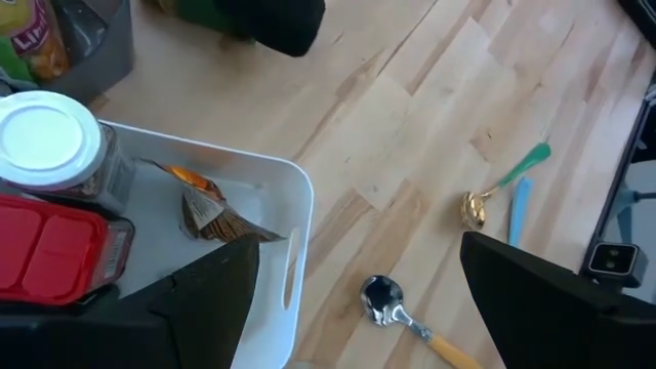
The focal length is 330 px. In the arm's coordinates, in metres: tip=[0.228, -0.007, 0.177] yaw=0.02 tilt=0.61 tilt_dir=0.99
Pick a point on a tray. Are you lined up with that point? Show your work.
Tray: at (297, 205)
Going straight down, the gripper lands at: (262, 240)
Gap right in the picture ≈ 0.013 m
Gap up in the picture ≈ 0.025 m
Picture right, in the arm's axes = (cos(yaw), sin(yaw)) = (cos(0.02), sin(0.02)) = (1.000, 0.020)
Picture up, in the arm's axes = (-sin(yaw), cos(yaw)) = (-0.020, 1.000)
Move = gap right * picture right + gap up * picture up = 0.013 * (1.000, 0.020) + 0.025 * (-0.020, 1.000) = (0.012, 0.025) m
Target = tip + move = (0.228, -0.007) + (0.012, 0.025) = (0.240, 0.018) m
Distance to move = sqrt(0.012^2 + 0.025^2) = 0.028 m
Lined up (within 0.02 m)? 0.028 >= 0.02, so no
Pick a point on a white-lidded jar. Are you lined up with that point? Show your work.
White-lidded jar: at (46, 138)
Going straight down, the gripper lands at: (262, 240)
Gap right in the picture ≈ -0.117 m
Gap up in the picture ≈ 0.047 m
Picture right, in the arm's axes = (cos(yaw), sin(yaw)) = (cos(0.02), sin(0.02)) = (1.000, 0.020)
Picture up, in the arm's axes = (-sin(yaw), cos(yaw)) = (-0.020, 1.000)
Move = gap right * picture right + gap up * picture up = -0.117 * (1.000, 0.020) + 0.047 * (-0.020, 1.000) = (-0.118, 0.045) m
Target = tip + move = (0.228, -0.007) + (-0.118, 0.045) = (0.110, 0.038) m
Distance to move = sqrt((-0.118)^2 + 0.045^2) = 0.126 m
Lined up (within 0.02 m)? 0.126 >= 0.02, so no
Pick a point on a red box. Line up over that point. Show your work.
Red box: at (51, 251)
Going straight down, the gripper lands at: (262, 240)
Gap right in the picture ≈ -0.119 m
Gap up in the picture ≈ -0.004 m
Picture right, in the arm's axes = (cos(yaw), sin(yaw)) = (cos(0.02), sin(0.02)) = (1.000, 0.020)
Picture up, in the arm's axes = (-sin(yaw), cos(yaw)) = (-0.020, 1.000)
Move = gap right * picture right + gap up * picture up = -0.119 * (1.000, 0.020) + (-0.004) * (-0.020, 1.000) = (-0.119, -0.006) m
Target = tip + move = (0.228, -0.007) + (-0.119, -0.006) = (0.109, -0.013) m
Distance to move = sqrt((-0.119)^2 + (-0.006)^2) = 0.119 m
Lined up before moving (within 0.02 m)? 0.119 >= 0.02, so no
